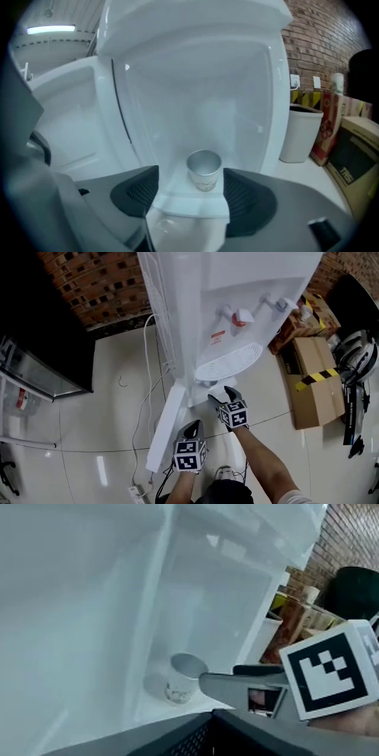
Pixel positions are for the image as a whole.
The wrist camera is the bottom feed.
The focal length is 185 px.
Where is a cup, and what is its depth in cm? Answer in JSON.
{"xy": [178, 674], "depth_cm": 30.4}
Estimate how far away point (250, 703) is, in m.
0.190
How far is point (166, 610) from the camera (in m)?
0.429
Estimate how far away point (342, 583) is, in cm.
119.6
